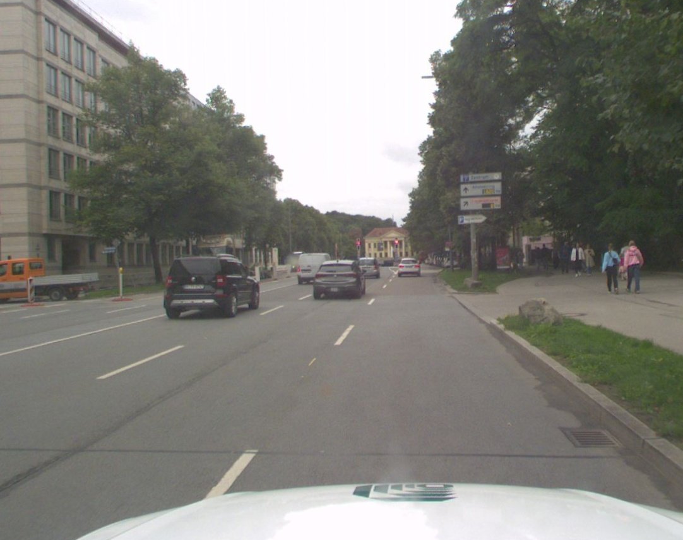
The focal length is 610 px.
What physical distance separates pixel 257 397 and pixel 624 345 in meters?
5.26

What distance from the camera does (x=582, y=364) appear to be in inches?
288

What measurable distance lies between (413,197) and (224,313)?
38548 millimetres

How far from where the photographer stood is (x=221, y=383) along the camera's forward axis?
25.8ft

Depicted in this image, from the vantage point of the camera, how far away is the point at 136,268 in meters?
59.6

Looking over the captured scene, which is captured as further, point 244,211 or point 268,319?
point 244,211

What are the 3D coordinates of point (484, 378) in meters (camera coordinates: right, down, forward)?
(1.79, 1.31, 7.42)

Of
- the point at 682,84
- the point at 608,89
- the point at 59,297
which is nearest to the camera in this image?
the point at 682,84

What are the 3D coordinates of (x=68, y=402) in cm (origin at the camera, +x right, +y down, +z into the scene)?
(-291, 140, 699)

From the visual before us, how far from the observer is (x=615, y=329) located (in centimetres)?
1085

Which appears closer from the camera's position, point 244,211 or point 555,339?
point 555,339

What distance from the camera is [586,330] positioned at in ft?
35.2

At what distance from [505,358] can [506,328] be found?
8.25ft

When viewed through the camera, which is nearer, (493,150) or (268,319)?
(268,319)

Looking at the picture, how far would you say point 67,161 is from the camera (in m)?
48.2

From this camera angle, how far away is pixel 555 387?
22.8 feet

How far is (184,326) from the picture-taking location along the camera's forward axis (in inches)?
585

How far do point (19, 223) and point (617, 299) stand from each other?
39.3 meters

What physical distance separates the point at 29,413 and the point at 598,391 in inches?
225

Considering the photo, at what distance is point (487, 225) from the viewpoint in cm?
3439

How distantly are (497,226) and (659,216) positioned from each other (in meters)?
8.66

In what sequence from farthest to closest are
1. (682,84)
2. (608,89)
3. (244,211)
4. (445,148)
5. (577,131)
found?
(244,211)
(445,148)
(577,131)
(608,89)
(682,84)

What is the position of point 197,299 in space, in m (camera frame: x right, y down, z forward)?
(-3.39, 0.70, 15.36)
